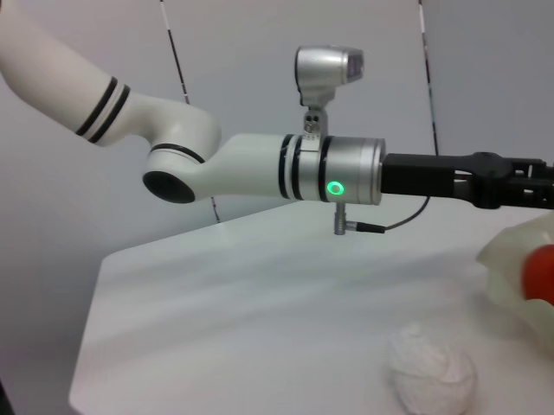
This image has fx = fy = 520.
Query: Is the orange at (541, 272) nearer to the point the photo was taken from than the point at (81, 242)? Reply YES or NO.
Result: YES
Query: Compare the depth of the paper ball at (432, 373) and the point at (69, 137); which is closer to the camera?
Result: the paper ball at (432, 373)
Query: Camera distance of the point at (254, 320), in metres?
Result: 0.533 m
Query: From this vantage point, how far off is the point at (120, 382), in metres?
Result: 0.475 m
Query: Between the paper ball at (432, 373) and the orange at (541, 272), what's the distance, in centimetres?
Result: 12.6 cm
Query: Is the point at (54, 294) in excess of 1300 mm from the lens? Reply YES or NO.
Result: NO
